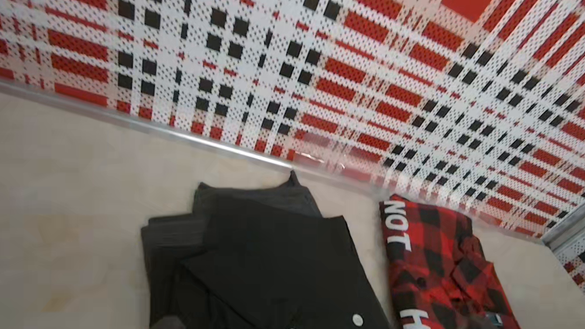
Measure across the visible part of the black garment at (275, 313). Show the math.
Real span ≈ 22.6 cm
Opposite edges: (165, 312), (383, 314)
Span in the image = √((383 − 165)² + (314 − 312)²) = 218 px
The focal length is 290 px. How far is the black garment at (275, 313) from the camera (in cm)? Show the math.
Distance = focal length × real span ÷ span in the image = 290 × 22.6 ÷ 218 = 30.1 cm
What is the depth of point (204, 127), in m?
0.502
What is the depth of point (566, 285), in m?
0.618
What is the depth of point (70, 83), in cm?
43.4
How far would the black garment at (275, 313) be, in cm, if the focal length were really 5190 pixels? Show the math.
Distance = focal length × real span ÷ span in the image = 5190 × 22.6 ÷ 218 = 538.0 cm
